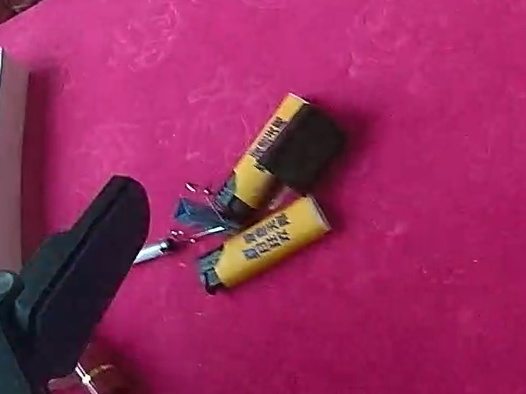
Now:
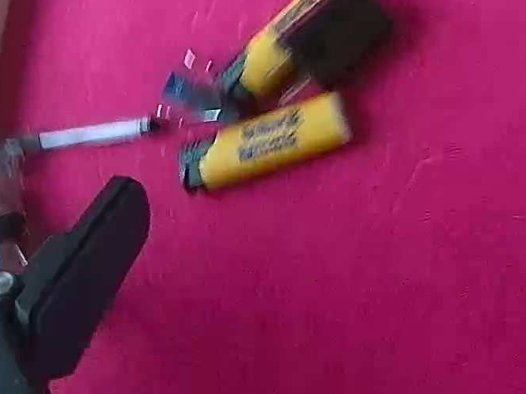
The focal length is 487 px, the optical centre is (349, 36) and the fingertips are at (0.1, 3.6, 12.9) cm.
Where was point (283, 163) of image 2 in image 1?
[282, 256]
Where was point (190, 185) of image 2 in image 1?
[210, 286]
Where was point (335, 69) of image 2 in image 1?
[306, 178]
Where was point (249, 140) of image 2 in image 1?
[250, 243]
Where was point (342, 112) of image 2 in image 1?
[319, 209]
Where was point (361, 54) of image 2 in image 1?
[324, 163]
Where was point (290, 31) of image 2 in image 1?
[267, 150]
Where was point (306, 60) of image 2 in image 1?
[283, 172]
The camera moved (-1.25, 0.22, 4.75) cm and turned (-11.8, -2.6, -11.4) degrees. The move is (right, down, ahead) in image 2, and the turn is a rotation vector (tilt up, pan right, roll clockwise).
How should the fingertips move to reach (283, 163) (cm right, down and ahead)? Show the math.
Same point in image 1: (282, 256)
Lens distortion: too large to triangulate
Depth by eye ≈ 19.8 cm
Right of the camera ≈ -2.8 cm
Down from the camera ≈ 5.3 cm
Offset = (right, down, depth) − fingertips = (-2.8, 5.3, 19.8) − (0.1, 3.6, 12.9) = (-2.9, 1.7, 6.9) cm
Between the fingers? no
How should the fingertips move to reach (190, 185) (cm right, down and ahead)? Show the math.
Same point in image 1: (210, 286)
Lens distortion: too large to triangulate
Depth by eye ≈ 20.2 cm
Right of the camera ≈ -7.1 cm
Down from the camera ≈ 6.7 cm
Offset = (right, down, depth) − fingertips = (-7.1, 6.7, 20.2) − (0.1, 3.6, 12.9) = (-7.2, 3.1, 7.3) cm
Between the fingers? no
